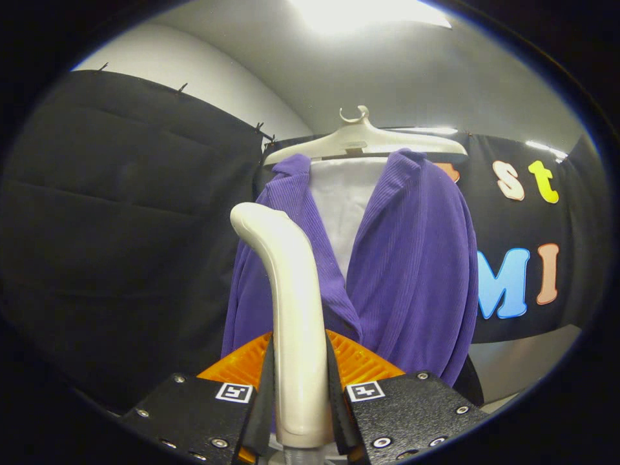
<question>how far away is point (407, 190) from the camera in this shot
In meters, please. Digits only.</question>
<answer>0.248</answer>
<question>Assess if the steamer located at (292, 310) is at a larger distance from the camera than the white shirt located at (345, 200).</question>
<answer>no</answer>
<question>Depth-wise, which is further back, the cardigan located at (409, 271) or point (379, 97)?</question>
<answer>point (379, 97)</answer>
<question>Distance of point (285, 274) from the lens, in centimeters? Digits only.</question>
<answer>12.8</answer>
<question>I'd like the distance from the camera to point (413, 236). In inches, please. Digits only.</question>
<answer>9.1</answer>
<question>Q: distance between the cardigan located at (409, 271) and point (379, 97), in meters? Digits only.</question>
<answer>2.573</answer>
